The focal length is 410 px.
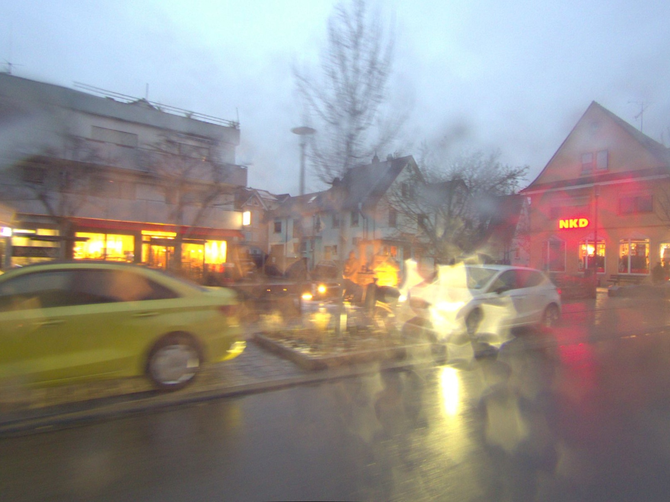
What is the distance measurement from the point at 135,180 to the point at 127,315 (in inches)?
882

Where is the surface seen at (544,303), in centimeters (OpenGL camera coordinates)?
(468, -114, -950)

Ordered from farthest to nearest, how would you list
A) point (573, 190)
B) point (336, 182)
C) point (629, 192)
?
point (573, 190)
point (629, 192)
point (336, 182)

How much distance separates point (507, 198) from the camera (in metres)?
17.5

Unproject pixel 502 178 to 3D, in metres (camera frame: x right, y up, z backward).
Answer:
(6.79, 2.83, -17.16)

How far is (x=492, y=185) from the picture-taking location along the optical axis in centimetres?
1714

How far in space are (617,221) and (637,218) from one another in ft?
3.72

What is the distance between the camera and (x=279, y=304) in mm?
10258

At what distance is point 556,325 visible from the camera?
31.9 feet

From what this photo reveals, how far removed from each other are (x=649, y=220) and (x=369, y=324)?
29.5 m

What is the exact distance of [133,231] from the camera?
23969 millimetres

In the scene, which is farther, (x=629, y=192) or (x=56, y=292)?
(x=629, y=192)

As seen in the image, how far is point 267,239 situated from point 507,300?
42893 millimetres

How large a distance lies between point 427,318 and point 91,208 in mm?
20023

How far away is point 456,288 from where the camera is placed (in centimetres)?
822

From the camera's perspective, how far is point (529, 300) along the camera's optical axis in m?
9.05

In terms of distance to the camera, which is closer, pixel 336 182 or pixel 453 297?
pixel 336 182

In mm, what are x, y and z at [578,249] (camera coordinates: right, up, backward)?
(18487, 129, -32379)

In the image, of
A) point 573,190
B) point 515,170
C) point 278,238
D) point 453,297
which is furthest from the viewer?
point 278,238

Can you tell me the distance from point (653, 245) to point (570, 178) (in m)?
7.00

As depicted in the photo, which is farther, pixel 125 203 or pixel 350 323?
pixel 125 203

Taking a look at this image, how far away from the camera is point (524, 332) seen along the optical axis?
8.93 m

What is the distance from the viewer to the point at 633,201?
33033 millimetres
